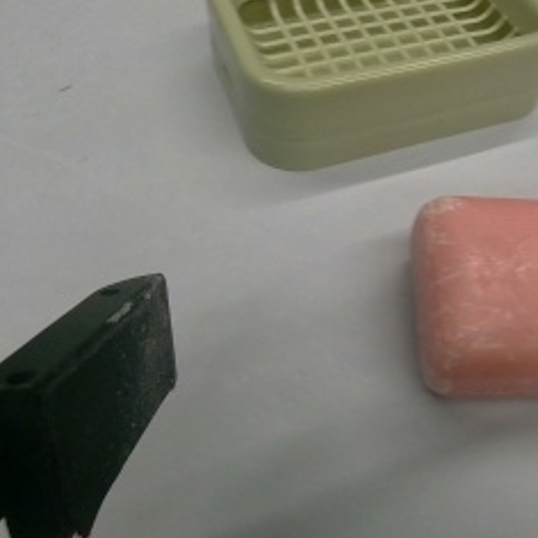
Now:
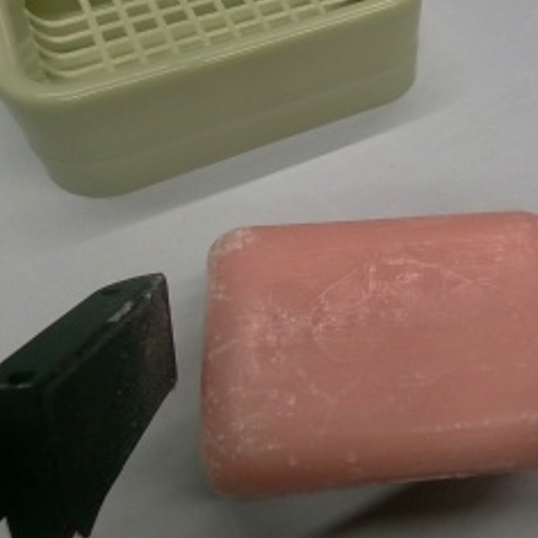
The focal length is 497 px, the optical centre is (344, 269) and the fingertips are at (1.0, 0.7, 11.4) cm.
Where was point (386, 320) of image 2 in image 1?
out of view
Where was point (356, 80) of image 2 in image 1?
[499, 99]
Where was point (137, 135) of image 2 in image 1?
[340, 123]
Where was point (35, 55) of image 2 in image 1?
[257, 54]
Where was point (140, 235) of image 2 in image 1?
[332, 203]
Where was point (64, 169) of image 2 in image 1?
[273, 145]
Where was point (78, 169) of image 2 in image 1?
[286, 146]
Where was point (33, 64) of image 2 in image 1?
[259, 60]
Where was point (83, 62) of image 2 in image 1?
[285, 63]
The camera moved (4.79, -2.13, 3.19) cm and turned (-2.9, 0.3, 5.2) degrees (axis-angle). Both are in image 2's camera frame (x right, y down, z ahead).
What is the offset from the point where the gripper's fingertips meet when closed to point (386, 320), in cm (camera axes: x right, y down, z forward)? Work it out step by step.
Match in image 1: out of view, so can't triangulate
Depth ≈ 9.4 cm
Right of the camera = (x - centre x) × depth / focal length = (386 - 344) × 9.4 / 497 = 0.8 cm
Down from the camera = (y - centre y) × depth / focal length = (320 - 269) × 9.4 / 497 = 1.0 cm
Offset = (right, down, depth) - fingertips = (0.8, 1.0, 9.4) - (1.0, 0.7, 11.4) = (-0.2, 0.3, -2.0) cm
Between the fingers? yes
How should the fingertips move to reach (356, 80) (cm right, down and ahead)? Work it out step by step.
Match in image 1: (499, 99)
Lens distortion: small
Corrected for the turn = (499, 99) rotated by (2.9, -0.3, -5.2) degrees = (482, 57)
Disparity in x = 482 - 356 = 126 px
Pixels from centre = 482 - 344 = 138 px
Depth = (focal length × move right - pixels from centre × move ahead) / disparity = (497 × 4.79 - 138 × 3.19) / 126 = (2380.63 - 440.22) / 126 = 1940.41 / 126 = 15.4 cm
Right of the camera = (x - centre x) × depth / focal length = (356 - 344) × 15.4 / 497 = 0.4 cm
Down from the camera = (y - centre y) × depth / focal length = (80 - 269) × 15.4 / 497 = -5.9 cm
Offset = (right, down, depth) - fingertips = (0.4, -5.9, 15.4) - (1.0, 0.7, 11.4) = (-0.6, -6.6, 4.0) cm
Between the fingers? no
